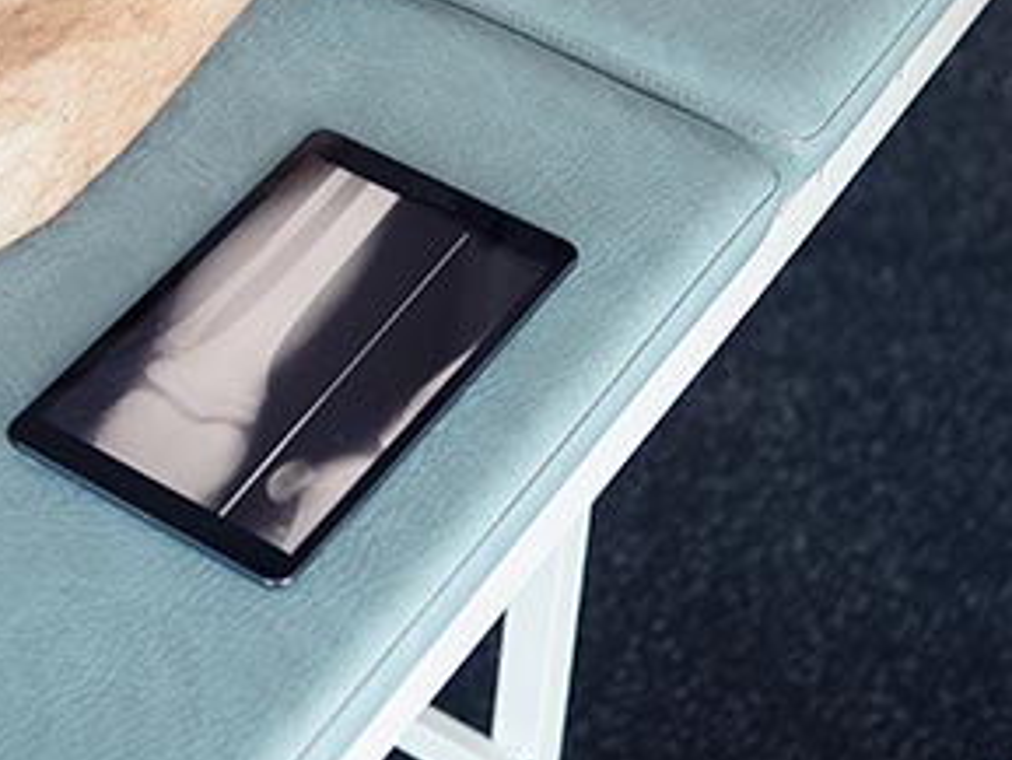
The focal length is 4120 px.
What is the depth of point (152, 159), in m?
1.676
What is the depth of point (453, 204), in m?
1.636
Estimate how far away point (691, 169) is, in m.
1.653
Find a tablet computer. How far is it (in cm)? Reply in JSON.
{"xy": [292, 351], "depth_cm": 159.3}
